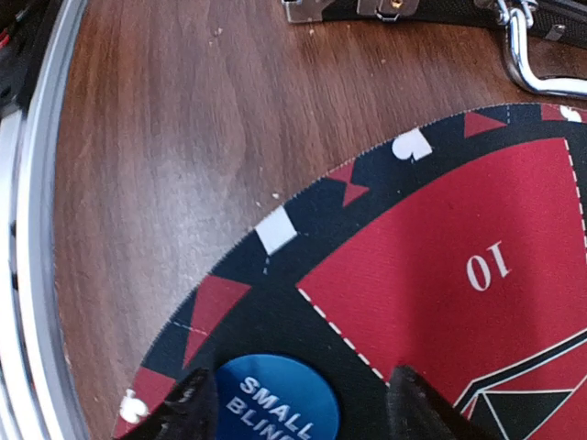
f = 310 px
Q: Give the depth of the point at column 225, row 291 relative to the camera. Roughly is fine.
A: I'd say 103 mm.
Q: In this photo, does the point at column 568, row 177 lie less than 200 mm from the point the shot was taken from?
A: yes
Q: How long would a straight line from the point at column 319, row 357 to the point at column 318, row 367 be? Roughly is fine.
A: It's about 3 mm.
